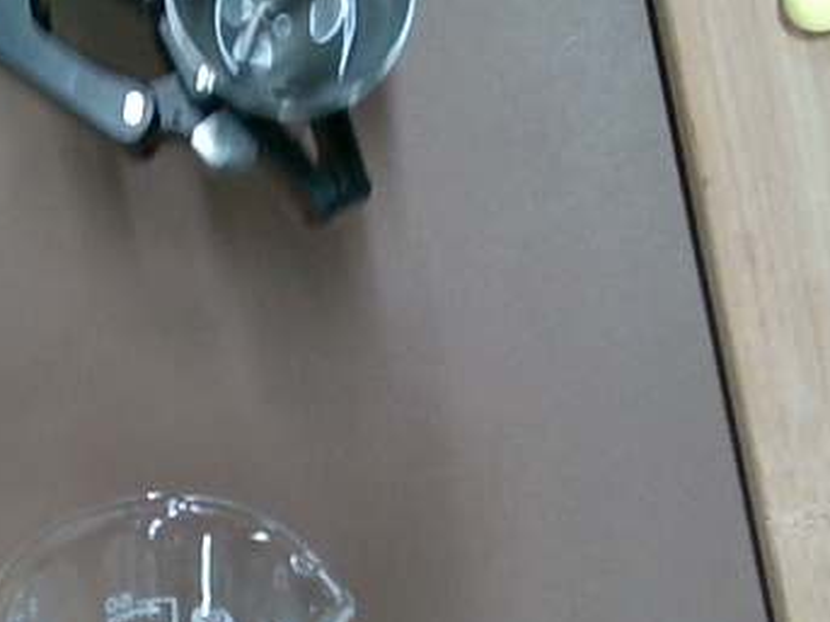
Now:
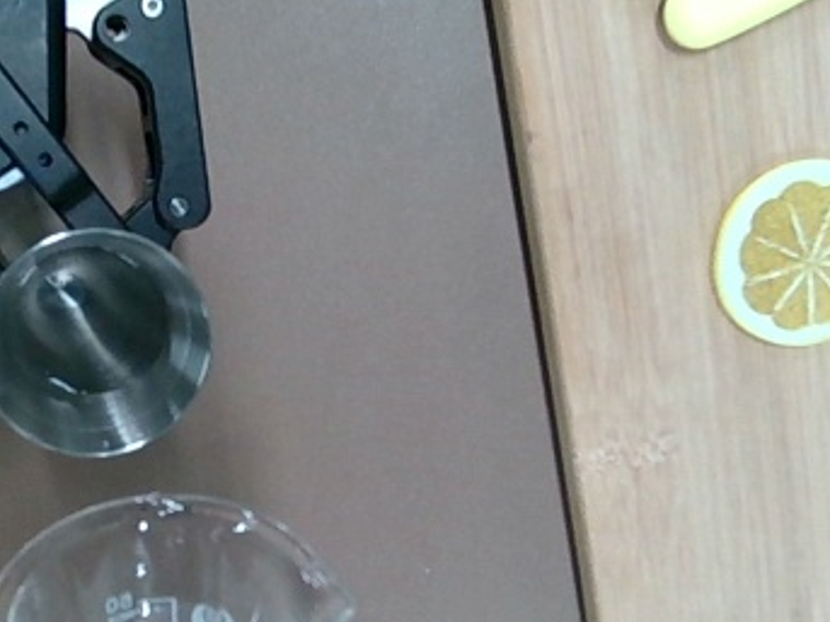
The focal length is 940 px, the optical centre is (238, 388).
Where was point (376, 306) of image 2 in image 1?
[548, 357]
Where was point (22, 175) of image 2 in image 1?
moved
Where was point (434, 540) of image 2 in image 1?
[612, 607]
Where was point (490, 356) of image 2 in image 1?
[671, 412]
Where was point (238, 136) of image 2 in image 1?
[413, 194]
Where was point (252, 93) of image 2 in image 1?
[427, 154]
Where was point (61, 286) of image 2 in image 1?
moved
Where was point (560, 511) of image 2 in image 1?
[756, 584]
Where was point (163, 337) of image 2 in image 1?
moved
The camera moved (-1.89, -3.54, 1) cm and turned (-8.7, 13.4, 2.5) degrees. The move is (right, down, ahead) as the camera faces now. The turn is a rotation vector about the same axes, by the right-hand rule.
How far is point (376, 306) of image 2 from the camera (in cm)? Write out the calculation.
Same point in image 1: (548, 357)
Lens distortion: small
Corrected for the turn = (548, 357) rotated by (8.7, -13.4, -2.5) degrees = (316, 208)
Parallax in y = 208 − 306 = -98 px
Pixels from centre = 208 − 388 = -180 px
Depth = (focal length × move down − pixels from centre × move ahead) ÷ parallax = (940 × (-3.54) − (-180) × 1) ÷ (-98) = (-3327.6 − (-180)) ÷ (-98) = -3147.6 ÷ (-98) = 32.1 cm
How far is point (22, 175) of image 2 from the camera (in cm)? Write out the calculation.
Same point in image 1: it moved, so can't triangulate
Depth by eye ≈ 19.0 cm
